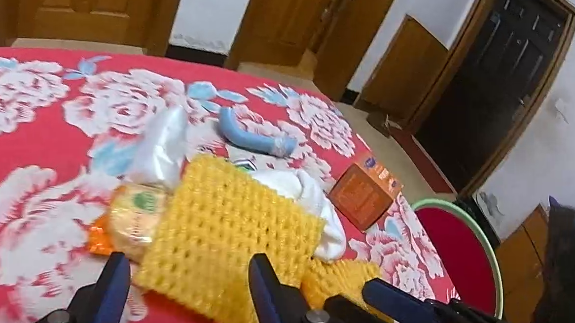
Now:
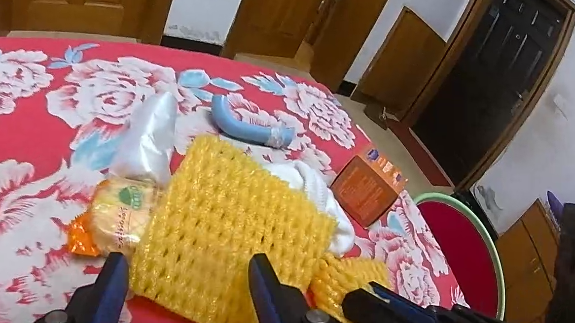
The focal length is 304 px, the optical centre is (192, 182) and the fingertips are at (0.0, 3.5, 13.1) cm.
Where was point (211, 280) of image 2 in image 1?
[216, 275]
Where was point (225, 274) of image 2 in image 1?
[232, 271]
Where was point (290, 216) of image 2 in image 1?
[280, 218]
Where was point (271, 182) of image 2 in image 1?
[261, 190]
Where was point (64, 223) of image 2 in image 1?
[85, 224]
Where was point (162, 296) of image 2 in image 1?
[174, 289]
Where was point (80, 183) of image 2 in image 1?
[99, 188]
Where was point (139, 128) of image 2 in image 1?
[153, 139]
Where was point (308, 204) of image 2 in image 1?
[296, 208]
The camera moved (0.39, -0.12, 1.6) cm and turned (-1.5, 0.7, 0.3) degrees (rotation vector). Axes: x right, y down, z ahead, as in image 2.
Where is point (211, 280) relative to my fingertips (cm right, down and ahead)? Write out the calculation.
In image 1: (216, 275)
Lens distortion: small
Without the rotation = (216, 275) rotated by (1.5, -0.7, -0.3) degrees = (213, 266)
Shift in y = 266 − 280 = -14 px
Pixels from centre = 266 − 182 = 84 px
Depth = (focal length × move down − pixels from centre × move ahead) / shift = (304 × (-0.12) − 84 × 1.6) / (-14) = (-36.48 − 134.4) / (-14) = -170.88 / (-14) = 12.2 cm
Right of the camera ≈ 0.8 cm
Down from the camera ≈ 4.1 cm
From the fingertips = (right, down, depth) − fingertips = (0.8, 4.1, 12.2) − (0.0, 3.5, 13.1) = (0.8, 0.6, -0.9) cm
Between the fingers? yes
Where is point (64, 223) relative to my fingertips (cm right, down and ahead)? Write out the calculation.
In image 1: (85, 224)
Lens distortion: too large to triangulate
Estimated depth ≈ 14.7 cm
Right of the camera ≈ -6.7 cm
Down from the camera ≈ 2.2 cm
From the fingertips = (right, down, depth) − fingertips = (-6.7, 2.2, 14.7) − (0.0, 3.5, 13.1) = (-6.7, -1.3, 1.6) cm
Between the fingers? no
